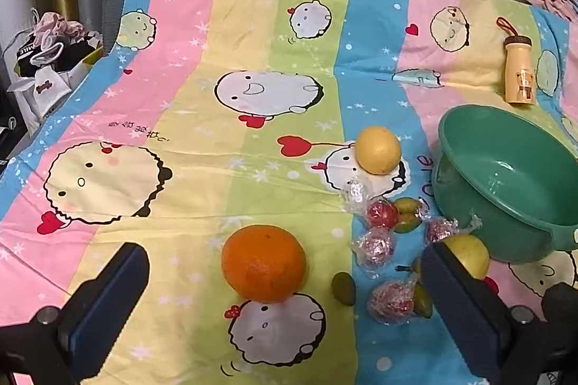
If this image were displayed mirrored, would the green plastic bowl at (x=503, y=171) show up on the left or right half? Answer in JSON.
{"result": "left"}

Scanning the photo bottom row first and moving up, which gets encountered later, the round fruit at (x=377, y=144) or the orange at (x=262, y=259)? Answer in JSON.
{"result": "the round fruit"}

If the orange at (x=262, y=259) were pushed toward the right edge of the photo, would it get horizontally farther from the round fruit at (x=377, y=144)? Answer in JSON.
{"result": "no"}

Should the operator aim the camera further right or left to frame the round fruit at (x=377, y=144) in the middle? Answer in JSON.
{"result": "right"}

